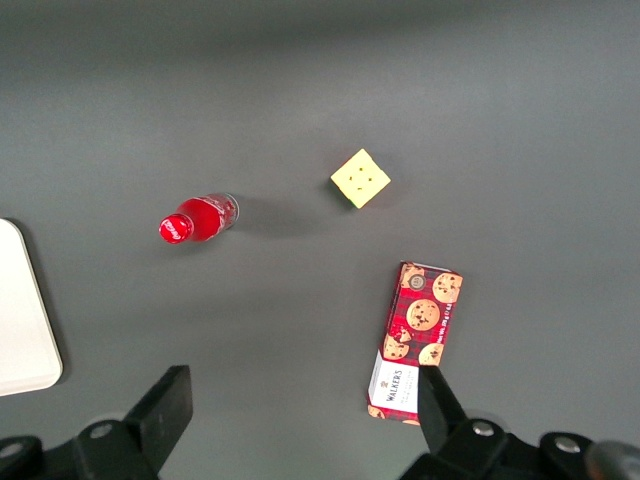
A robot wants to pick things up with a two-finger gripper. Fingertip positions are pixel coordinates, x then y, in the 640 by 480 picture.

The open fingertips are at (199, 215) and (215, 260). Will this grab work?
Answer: No

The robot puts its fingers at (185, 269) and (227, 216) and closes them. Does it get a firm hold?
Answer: No

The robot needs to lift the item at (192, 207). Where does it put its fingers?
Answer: [[179, 200], [200, 244]]

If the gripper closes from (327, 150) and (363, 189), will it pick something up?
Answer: No

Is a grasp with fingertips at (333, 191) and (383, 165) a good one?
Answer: Yes

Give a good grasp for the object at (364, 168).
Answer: [[336, 197], [379, 159]]

